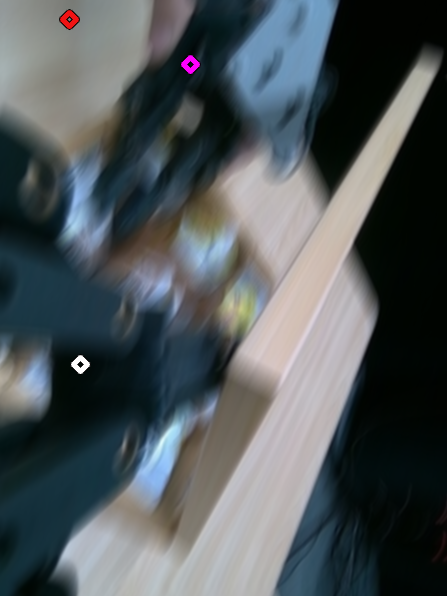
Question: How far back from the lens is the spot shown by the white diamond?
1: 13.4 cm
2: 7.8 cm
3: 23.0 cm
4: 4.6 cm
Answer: 2

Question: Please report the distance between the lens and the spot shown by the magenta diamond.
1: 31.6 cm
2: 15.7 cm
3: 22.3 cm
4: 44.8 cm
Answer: 3

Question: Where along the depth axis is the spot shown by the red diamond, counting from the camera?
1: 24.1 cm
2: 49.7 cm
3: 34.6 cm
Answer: 3

